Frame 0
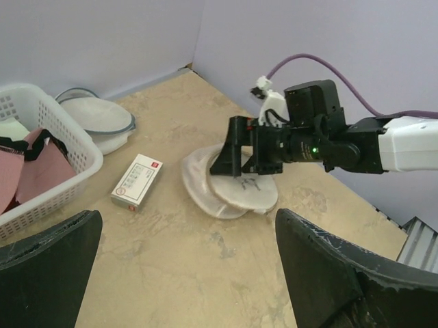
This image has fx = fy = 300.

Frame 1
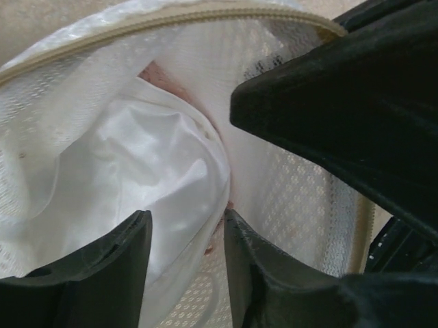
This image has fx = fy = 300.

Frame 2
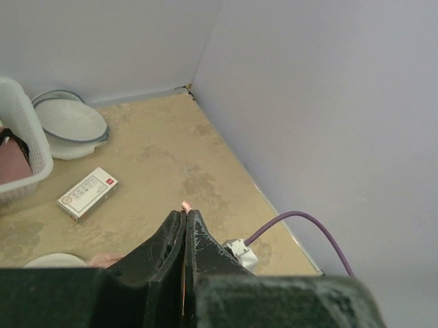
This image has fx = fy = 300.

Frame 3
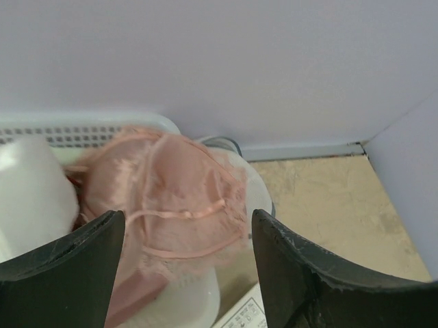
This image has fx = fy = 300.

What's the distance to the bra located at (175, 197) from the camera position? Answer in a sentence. Along the camera's viewing axis, the bra located at (175, 197) is 31.0 cm out.
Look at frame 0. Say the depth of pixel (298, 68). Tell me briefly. The z-distance from the camera to pixel (298, 68) is 71.5 cm.
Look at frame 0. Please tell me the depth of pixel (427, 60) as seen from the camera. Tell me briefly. Pixel (427, 60) has a depth from the camera of 55.2 cm.
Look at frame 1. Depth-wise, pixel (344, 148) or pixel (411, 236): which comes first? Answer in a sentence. Looking at pixel (344, 148) and pixel (411, 236), the camera sits closer to pixel (344, 148).
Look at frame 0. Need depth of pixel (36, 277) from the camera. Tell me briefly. The camera's distance to pixel (36, 277) comes out to 8.6 cm.
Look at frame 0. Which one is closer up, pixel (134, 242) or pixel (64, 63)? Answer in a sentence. Of pixel (134, 242) and pixel (64, 63), the one in front from the camera's view is pixel (134, 242).
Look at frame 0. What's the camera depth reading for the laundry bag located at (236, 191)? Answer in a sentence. By my estimate, the laundry bag located at (236, 191) is 55.8 cm from the camera.
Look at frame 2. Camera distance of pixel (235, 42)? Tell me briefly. The camera sees pixel (235, 42) at a depth of 75.5 cm.
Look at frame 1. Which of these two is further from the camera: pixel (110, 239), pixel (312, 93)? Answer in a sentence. As for pixel (110, 239) and pixel (312, 93), the farther away is pixel (110, 239).
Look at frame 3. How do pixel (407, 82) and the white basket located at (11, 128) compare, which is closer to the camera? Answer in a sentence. Of pixel (407, 82) and the white basket located at (11, 128), nearest the camera position is the white basket located at (11, 128).
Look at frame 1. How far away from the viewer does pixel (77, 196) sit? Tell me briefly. The camera depth at pixel (77, 196) is 17.5 cm.
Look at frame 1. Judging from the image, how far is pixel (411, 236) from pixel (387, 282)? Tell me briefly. Pixel (411, 236) and pixel (387, 282) are 31.3 cm apart.
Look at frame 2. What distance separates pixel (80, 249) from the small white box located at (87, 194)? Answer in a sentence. Between pixel (80, 249) and the small white box located at (87, 194), the distance is 10.3 cm.
